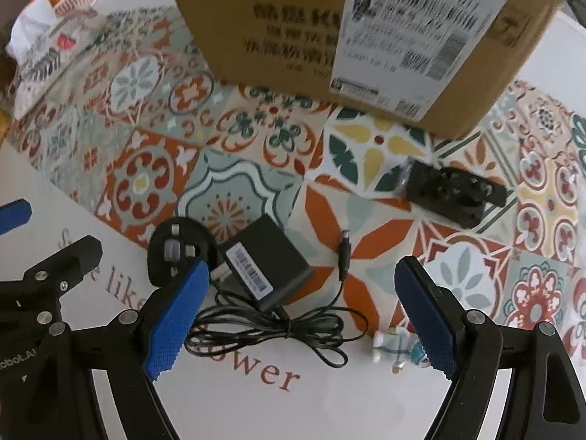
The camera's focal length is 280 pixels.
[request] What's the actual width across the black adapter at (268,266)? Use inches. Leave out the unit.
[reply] 1.6
